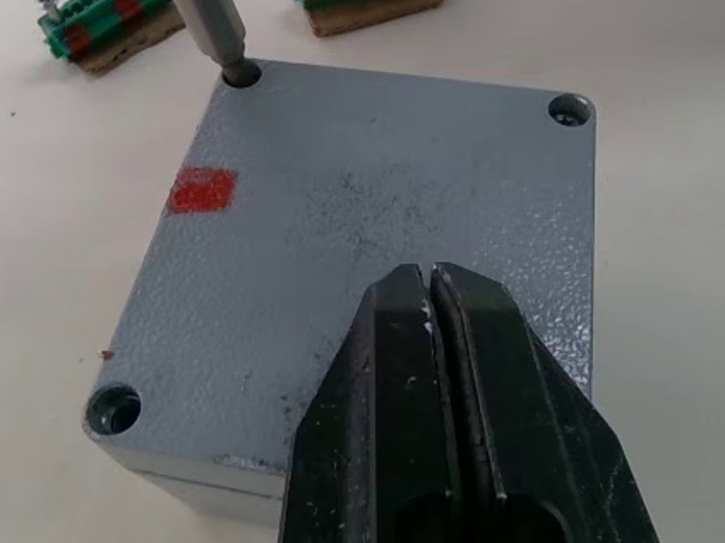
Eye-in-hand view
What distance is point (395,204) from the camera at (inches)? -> 4.3 inches.
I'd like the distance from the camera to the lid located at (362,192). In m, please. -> 0.110 meters.
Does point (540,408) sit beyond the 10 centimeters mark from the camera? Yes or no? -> No.
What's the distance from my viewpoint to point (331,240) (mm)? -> 106 millimeters.
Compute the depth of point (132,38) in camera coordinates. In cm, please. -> 20.0 centimeters.
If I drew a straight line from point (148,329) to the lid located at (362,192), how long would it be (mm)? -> 40 millimeters.
